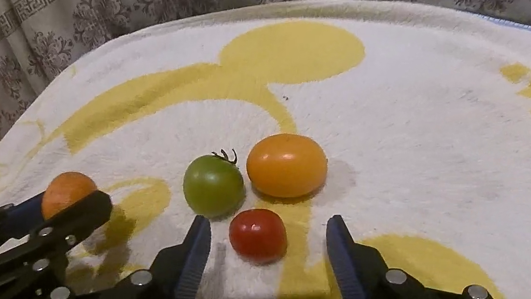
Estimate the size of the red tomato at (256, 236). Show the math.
True size ≈ 2.7 cm
Endpoints: (229, 241), (286, 232)
Size in pixels = √((286 - 229)² + (241 - 232)²) = 58 px
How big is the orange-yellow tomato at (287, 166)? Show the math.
True size ≈ 4.4 cm
Endpoints: (245, 166), (327, 166)
Size in pixels = 327 - 245 = 82 px
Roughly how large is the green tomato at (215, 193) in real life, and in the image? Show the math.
True size ≈ 3.7 cm
Endpoints: (204, 155), (223, 218)
Size in pixels = √((223 - 204)² + (218 - 155)²) = 66 px
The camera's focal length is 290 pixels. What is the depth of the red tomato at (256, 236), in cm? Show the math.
Distance = focal length · true size / size in pixels = 290 · 2.7 / 58 = 13.5 cm
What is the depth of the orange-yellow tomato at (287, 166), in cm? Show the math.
Distance = focal length · true size / size in pixels = 290 · 4.4 / 82 = 15.6 cm
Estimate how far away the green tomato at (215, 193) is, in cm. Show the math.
Distance = focal length · true size / size in pixels = 290 · 3.7 / 66 = 16.3 cm
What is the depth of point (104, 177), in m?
0.204
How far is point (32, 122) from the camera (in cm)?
30.0
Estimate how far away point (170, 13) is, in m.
0.449
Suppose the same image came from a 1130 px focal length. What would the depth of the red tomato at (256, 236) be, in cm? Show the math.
Distance = focal length · true size / size in pixels = 1130 · 2.7 / 58 = 52.6 cm
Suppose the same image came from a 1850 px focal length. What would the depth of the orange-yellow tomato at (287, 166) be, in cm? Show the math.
Distance = focal length · true size / size in pixels = 1850 · 4.4 / 82 = 99.3 cm
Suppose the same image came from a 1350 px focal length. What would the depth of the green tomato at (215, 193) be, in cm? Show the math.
Distance = focal length · true size / size in pixels = 1350 · 3.7 / 66 = 75.7 cm
